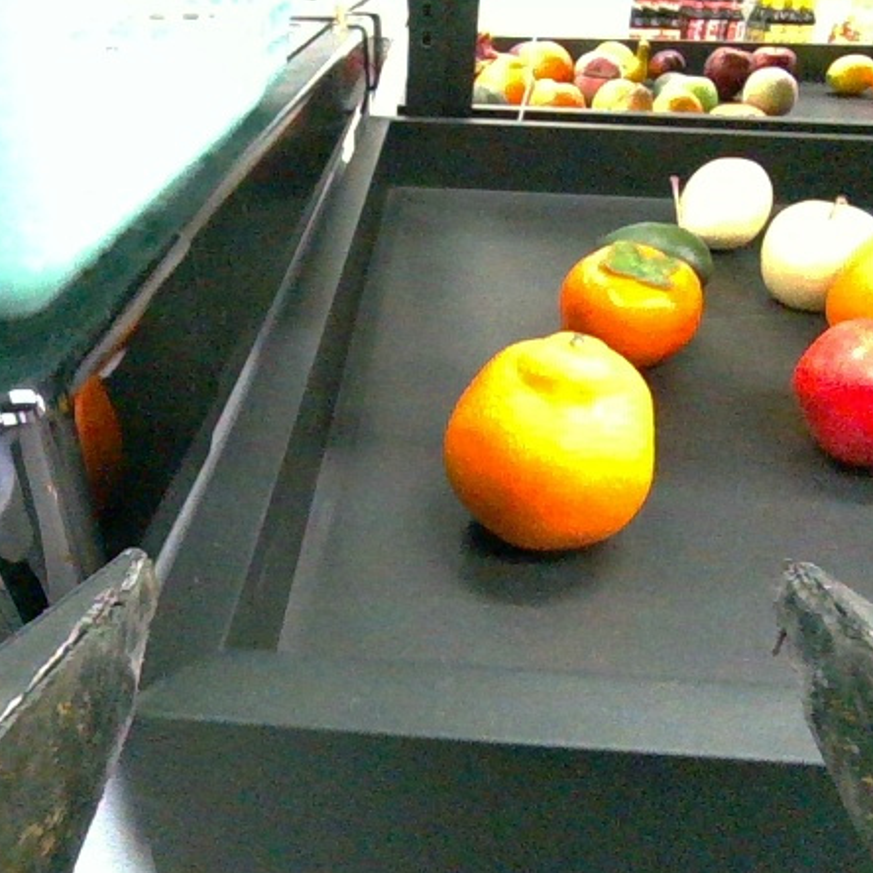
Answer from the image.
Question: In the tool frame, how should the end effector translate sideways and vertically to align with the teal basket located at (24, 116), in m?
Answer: left by 0.083 m, up by 0.043 m

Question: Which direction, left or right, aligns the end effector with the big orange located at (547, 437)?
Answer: right

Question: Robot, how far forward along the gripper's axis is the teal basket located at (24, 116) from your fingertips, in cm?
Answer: 8.9 cm

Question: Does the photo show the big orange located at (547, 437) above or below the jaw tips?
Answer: above

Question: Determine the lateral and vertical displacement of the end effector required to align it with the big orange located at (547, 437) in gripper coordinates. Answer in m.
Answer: right by 0.053 m, down by 0.094 m

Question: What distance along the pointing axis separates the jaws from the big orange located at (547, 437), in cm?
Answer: 19.0 cm

